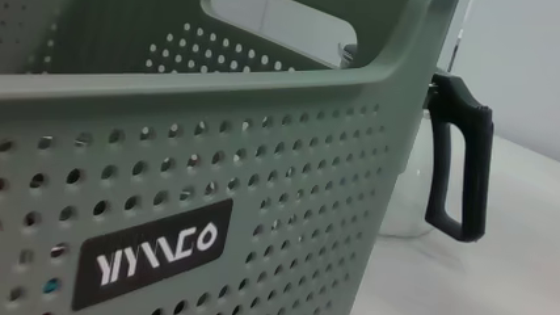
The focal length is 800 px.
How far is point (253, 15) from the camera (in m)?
0.670
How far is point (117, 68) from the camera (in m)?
0.493
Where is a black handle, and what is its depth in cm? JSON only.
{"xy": [453, 104], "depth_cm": 53.7}
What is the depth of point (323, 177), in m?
0.301
